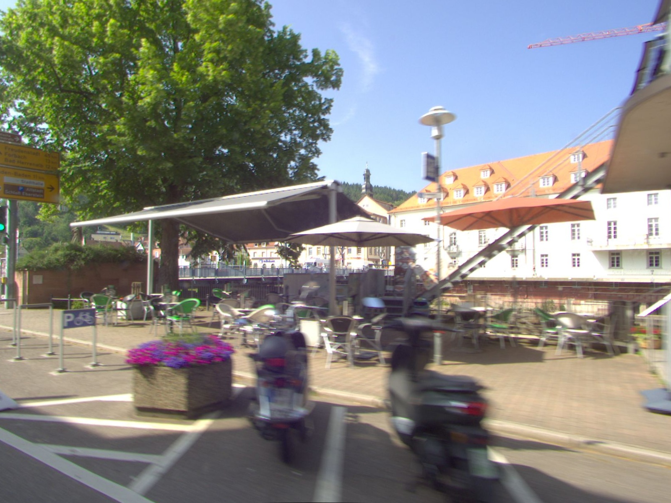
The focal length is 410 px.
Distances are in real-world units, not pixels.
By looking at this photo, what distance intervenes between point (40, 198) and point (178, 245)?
5129mm

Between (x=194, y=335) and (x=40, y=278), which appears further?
(x=40, y=278)

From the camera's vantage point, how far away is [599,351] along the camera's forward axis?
8.45 meters

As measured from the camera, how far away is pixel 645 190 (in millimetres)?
10553

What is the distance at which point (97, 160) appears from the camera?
1459 cm

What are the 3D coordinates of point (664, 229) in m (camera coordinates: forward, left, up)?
(47.59, -36.21, 2.33)

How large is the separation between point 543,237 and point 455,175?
60.8 ft

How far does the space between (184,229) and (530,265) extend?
51.2 m

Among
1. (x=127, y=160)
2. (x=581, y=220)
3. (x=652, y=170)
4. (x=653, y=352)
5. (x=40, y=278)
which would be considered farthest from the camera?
(x=40, y=278)

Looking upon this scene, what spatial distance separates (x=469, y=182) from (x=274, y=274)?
135 ft

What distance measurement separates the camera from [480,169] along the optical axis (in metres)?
66.1

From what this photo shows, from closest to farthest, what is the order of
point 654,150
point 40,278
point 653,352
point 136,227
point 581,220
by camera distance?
1. point 653,352
2. point 654,150
3. point 581,220
4. point 40,278
5. point 136,227

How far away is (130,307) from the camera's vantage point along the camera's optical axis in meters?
11.1

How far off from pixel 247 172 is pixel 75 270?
304 inches

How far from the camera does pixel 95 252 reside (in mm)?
15936

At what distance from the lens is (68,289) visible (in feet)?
49.8

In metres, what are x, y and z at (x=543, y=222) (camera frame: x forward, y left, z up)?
(10.14, -4.94, 0.66)

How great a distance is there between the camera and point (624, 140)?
22.3 feet

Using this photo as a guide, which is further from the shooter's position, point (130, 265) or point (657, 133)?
point (130, 265)

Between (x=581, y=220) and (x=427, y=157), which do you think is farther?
(x=581, y=220)

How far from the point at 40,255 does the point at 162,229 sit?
16.2 feet

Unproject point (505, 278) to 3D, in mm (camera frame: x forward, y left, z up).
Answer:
(56490, -22618, -3582)

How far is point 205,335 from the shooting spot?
9.35m
